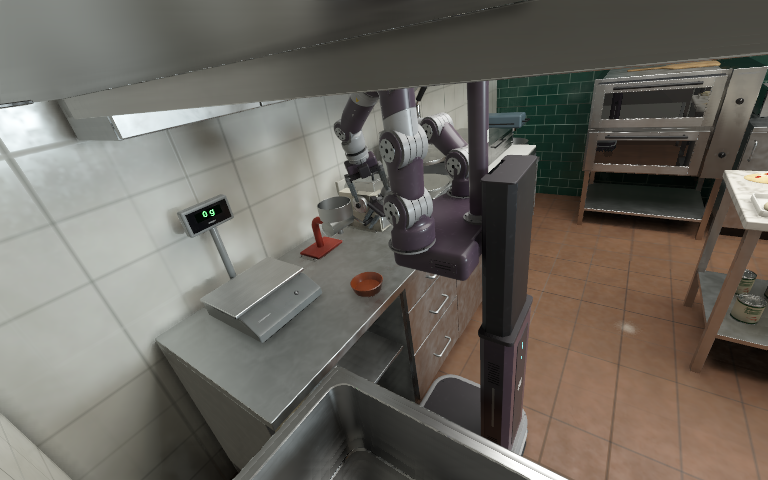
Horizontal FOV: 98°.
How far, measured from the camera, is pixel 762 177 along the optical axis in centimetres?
164.9

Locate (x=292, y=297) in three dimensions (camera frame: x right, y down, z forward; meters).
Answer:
(-0.339, 0.213, 1.251)

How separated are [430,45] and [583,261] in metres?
3.11

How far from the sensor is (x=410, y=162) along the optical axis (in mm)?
784

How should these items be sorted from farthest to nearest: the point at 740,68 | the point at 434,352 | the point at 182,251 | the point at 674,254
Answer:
the point at 674,254 → the point at 740,68 → the point at 434,352 → the point at 182,251

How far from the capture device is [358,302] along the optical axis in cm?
126.8

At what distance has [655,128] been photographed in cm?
261.2

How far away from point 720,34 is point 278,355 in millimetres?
1167

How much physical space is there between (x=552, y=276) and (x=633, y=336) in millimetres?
703

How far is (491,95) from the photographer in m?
3.69

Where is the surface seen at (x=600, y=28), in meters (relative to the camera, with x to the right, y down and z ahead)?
(0.063, -0.061, 0.098)

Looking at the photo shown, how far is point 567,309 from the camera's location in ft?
7.63

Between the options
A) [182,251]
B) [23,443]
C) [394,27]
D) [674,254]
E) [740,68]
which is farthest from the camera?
[674,254]

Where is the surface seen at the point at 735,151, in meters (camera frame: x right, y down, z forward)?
(2.499, -0.629, 2.402)

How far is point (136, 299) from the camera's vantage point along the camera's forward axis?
1.18 m

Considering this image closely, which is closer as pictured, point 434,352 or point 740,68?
point 434,352

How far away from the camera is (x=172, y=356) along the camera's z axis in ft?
3.97

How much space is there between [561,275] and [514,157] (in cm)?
206.6

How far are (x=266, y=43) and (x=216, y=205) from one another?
1284 mm

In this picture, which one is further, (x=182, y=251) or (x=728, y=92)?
(x=728, y=92)

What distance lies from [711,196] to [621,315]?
1364 millimetres

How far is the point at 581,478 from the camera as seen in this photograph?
1.45m

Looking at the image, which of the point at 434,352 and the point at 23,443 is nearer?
the point at 23,443
